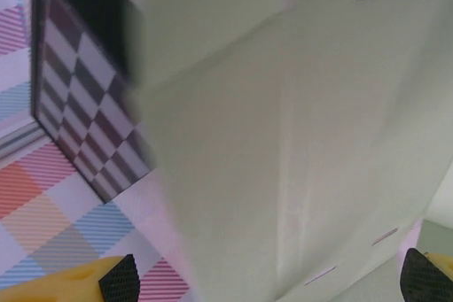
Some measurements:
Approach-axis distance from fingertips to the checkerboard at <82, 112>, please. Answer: About 29 cm.
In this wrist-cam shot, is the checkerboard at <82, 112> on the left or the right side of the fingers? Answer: Hmm, left.
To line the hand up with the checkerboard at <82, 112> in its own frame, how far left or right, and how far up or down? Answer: You'd move 20 cm to the left and 7 cm down.
